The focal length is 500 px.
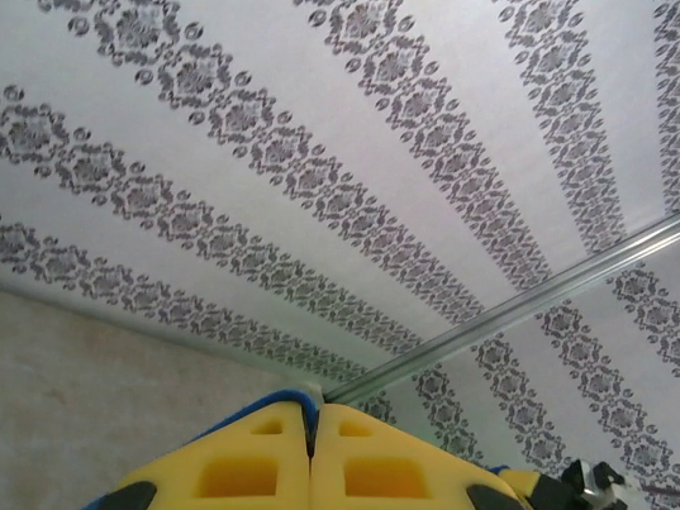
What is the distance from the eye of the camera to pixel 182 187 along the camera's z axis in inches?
19.55

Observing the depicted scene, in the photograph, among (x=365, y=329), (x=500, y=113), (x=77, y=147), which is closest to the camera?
(x=77, y=147)

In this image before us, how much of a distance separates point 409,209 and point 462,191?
72 millimetres

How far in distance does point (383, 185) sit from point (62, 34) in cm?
36.2

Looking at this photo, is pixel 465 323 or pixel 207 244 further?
pixel 465 323

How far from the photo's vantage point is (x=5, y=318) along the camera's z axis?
0.513m

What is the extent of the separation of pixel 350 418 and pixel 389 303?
759 millimetres

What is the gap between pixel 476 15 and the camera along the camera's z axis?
444 millimetres

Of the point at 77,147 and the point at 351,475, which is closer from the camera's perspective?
the point at 351,475

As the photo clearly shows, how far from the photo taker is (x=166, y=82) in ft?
1.311

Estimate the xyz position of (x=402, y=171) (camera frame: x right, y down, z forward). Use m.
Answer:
(0.071, -0.097, 0.583)

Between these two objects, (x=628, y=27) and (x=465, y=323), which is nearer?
(x=628, y=27)

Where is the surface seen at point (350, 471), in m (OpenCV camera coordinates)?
(0.001, 0.030, 0.070)

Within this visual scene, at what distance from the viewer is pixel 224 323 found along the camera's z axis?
2.404 feet

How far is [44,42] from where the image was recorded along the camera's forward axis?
343 millimetres

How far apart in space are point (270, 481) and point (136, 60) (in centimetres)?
38.6

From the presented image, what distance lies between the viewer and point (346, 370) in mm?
1015

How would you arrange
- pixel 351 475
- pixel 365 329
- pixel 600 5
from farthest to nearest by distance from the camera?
pixel 365 329, pixel 600 5, pixel 351 475

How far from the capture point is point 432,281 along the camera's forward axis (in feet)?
2.700

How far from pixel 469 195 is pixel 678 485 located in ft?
1.778

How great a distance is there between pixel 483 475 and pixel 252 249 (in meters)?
0.560

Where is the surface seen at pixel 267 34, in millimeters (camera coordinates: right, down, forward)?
(-58, -178, 395)

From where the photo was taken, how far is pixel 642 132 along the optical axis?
26.26 inches
